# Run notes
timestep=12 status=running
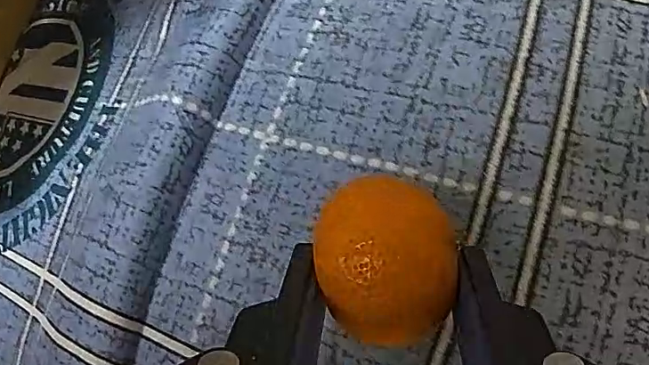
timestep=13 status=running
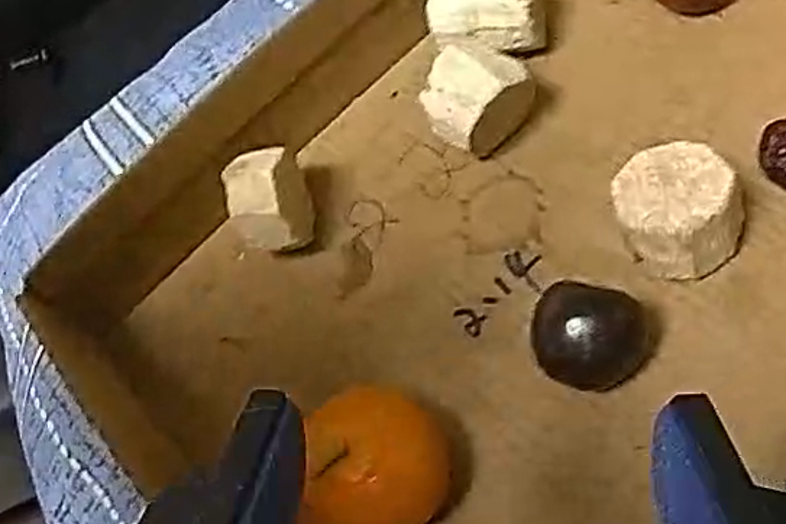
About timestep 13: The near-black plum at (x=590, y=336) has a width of 3.1 cm.
